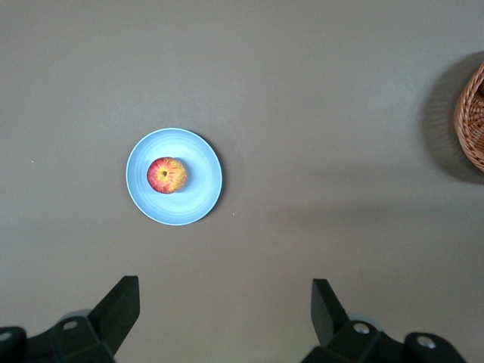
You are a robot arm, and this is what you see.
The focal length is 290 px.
Can you tell me the distance from the gripper's fingers to the apple @ (167, 172)?

roughly 42.3cm

